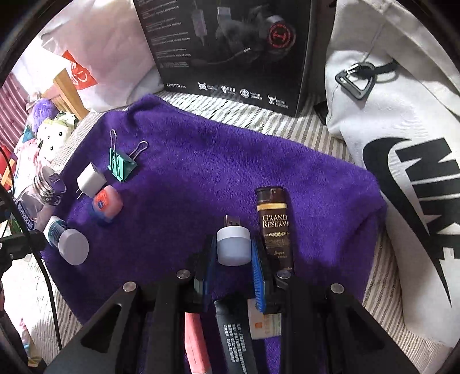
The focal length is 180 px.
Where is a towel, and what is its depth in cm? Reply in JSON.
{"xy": [200, 172], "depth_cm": 15.8}
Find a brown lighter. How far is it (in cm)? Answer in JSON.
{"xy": [274, 227], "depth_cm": 12.2}
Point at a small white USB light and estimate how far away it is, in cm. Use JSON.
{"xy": [234, 245], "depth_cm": 10.8}
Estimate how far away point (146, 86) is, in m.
0.225
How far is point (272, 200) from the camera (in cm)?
13.1
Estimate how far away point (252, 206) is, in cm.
14.0
